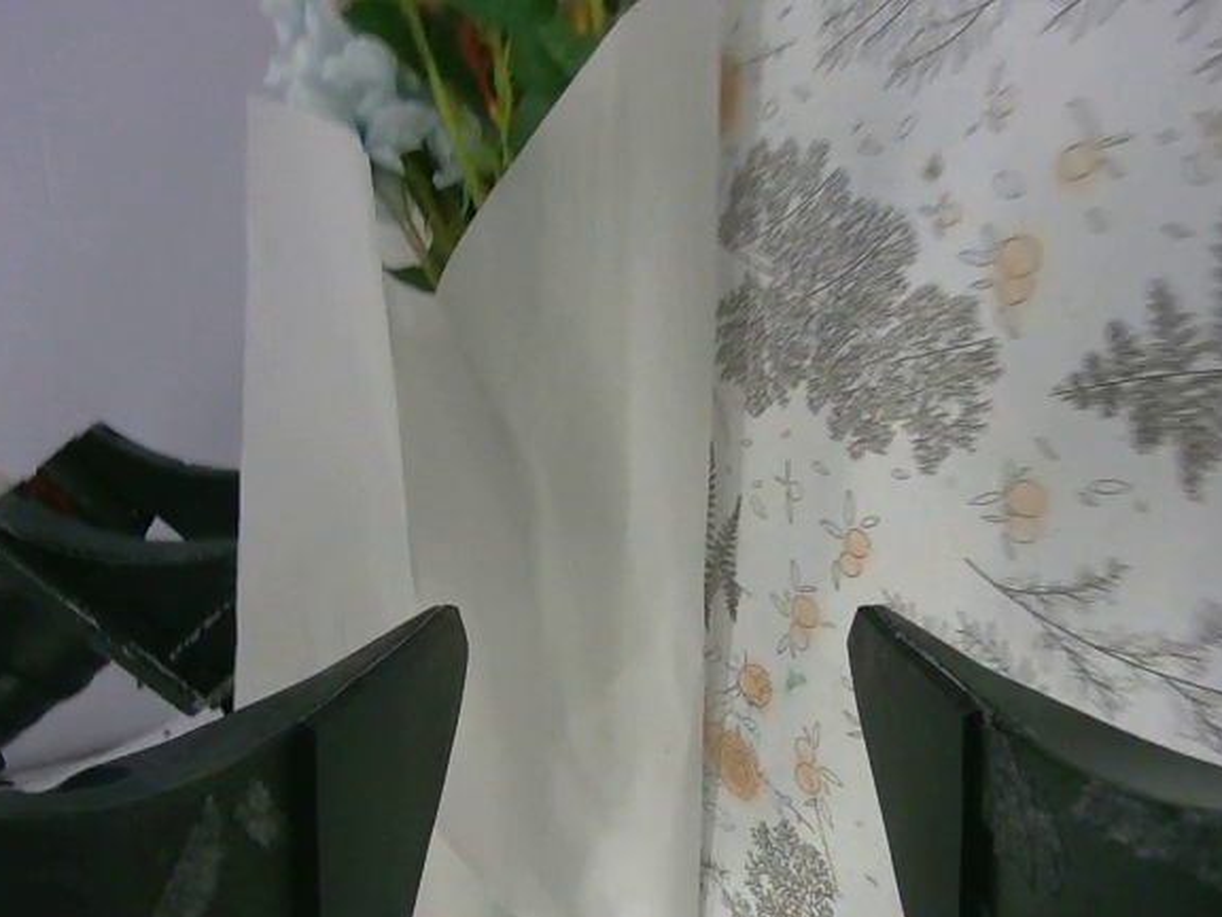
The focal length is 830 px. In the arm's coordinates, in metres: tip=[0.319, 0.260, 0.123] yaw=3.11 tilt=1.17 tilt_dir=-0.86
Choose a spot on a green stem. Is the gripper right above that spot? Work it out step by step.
Green stem: at (448, 107)
Spot straight below the gripper: (1036, 563)
Offset right in the image ≈ -0.258 m
Offset up in the image ≈ 0.177 m
Image right, in the arm's axes = (cos(yaw), sin(yaw)) = (cos(3.11), sin(3.11)) = (-1.000, 0.032)
Image up, in the arm's axes = (-sin(yaw), cos(yaw)) = (-0.032, -1.000)
Move = offset right · image right + offset up · image up = -0.258 · (-1.000, 0.032) + 0.177 · (-0.032, -1.000) = (0.252, -0.185) m
Target = tip + move = (0.319, 0.260) + (0.252, -0.185) = (0.571, 0.075) m
Distance to move = √(0.252² + (-0.185)²) = 0.313 m
Lined up (within 0.02 m)? 0.313 ≥ 0.02, so no
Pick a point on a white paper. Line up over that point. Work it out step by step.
White paper: at (463, 393)
Spot straight below the gripper: (1036, 563)
Offset right in the image ≈ -0.281 m
Offset up in the image ≈ 0.049 m
Image right, in the arm's axes = (cos(yaw), sin(yaw)) = (cos(3.11), sin(3.11)) = (-1.000, 0.032)
Image up, in the arm's axes = (-sin(yaw), cos(yaw)) = (-0.032, -1.000)
Move = offset right · image right + offset up · image up = -0.281 · (-1.000, 0.032) + 0.049 · (-0.032, -1.000) = (0.279, -0.058) m
Target = tip + move = (0.319, 0.260) + (0.279, -0.058) = (0.598, 0.202) m
Distance to move = √(0.279² + (-0.058)²) = 0.285 m
Lined up before the move (within 0.02 m)? 0.285 ≥ 0.02, so no
